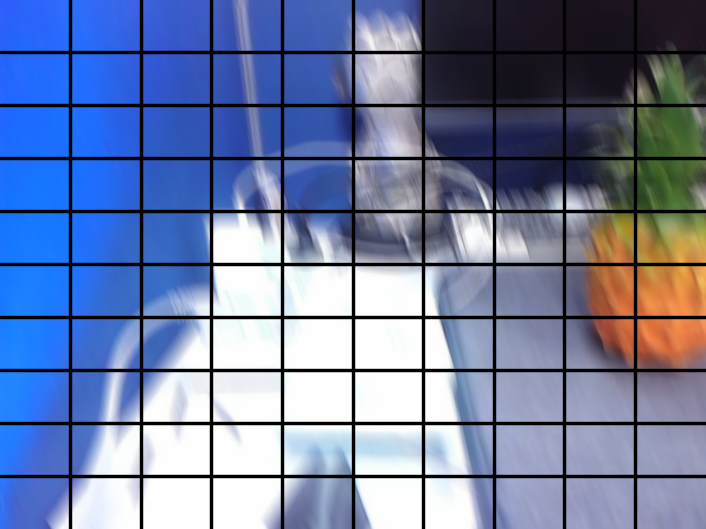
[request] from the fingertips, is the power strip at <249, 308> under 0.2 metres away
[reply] No
